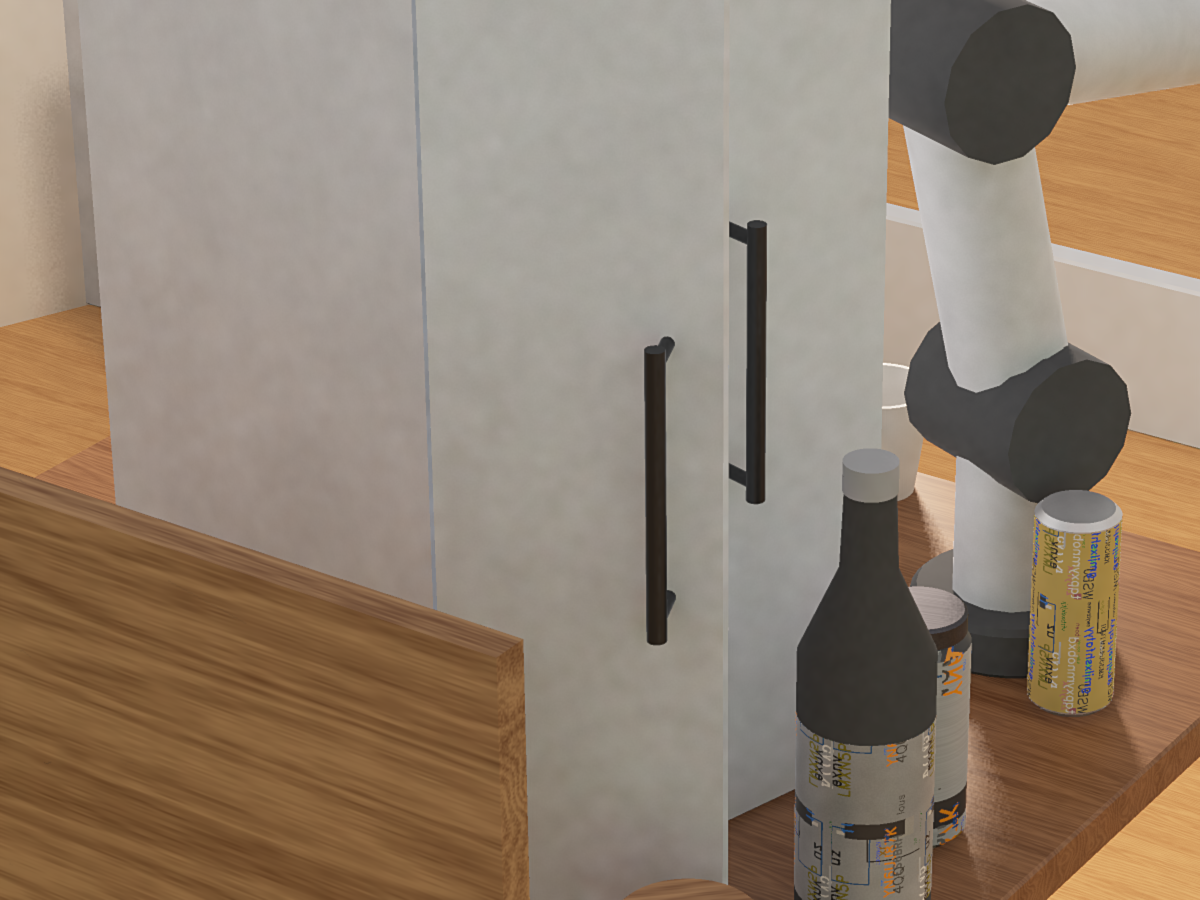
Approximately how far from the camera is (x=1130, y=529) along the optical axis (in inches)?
179.26

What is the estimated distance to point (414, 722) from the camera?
173.3 cm

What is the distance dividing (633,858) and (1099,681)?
400 millimetres

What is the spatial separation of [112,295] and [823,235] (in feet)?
1.367

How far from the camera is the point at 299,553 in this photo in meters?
2.190

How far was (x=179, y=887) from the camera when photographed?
1.870m

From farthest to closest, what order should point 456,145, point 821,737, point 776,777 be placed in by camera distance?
point 776,777, point 821,737, point 456,145

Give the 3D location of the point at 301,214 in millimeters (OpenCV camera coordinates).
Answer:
(-159, -126, 2084)

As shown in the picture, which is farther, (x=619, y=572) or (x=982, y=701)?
(x=982, y=701)

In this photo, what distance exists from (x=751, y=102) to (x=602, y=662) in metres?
0.313

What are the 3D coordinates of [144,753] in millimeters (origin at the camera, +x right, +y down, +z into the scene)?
(-215, 144, 1848)

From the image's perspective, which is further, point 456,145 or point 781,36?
point 781,36

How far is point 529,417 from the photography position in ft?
6.642

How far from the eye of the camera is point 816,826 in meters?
2.120

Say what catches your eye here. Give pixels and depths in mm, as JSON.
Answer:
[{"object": "bottle", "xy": [865, 712], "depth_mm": 2075}]

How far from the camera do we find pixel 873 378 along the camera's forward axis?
7.386 feet

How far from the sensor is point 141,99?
7.136 ft

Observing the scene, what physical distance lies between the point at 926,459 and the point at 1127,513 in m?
0.270
